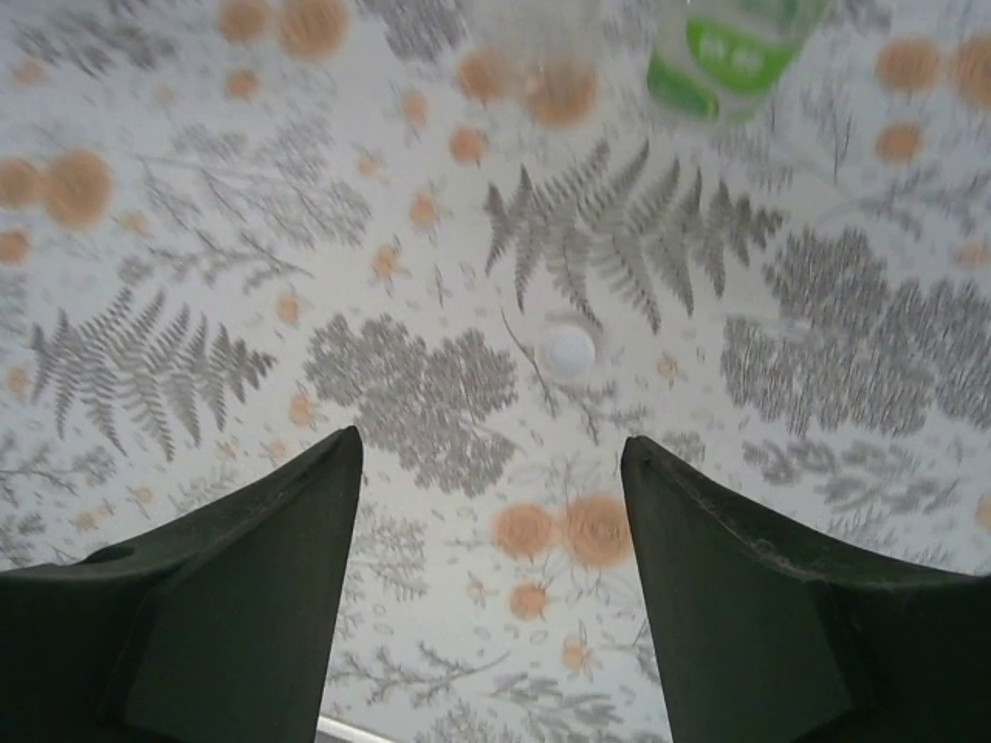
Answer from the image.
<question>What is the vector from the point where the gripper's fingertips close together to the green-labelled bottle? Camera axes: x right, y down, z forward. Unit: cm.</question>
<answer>(8.9, -14.3, 8.9)</answer>
